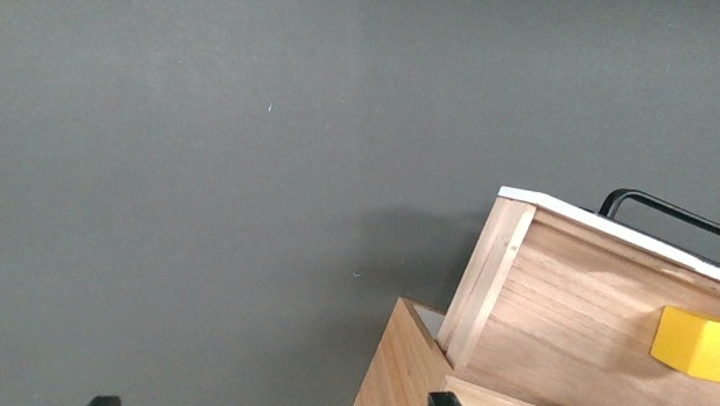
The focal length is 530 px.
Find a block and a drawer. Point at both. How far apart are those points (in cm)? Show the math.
Block: pixel (699, 348), depth ≈ 42.0 cm
Drawer: pixel (576, 306), depth ≈ 46.4 cm
Offset in the image plane ≈ 8.2 cm
Depth offset = 46.4 - 42.0 = 4.4 cm
Straight-line distance = √(offset in the image plane² + depth offset²) = √(8.2² + 4.4²) = 9.3 cm
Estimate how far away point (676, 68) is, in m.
0.550
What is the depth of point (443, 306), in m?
0.599
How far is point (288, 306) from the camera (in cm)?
59.8
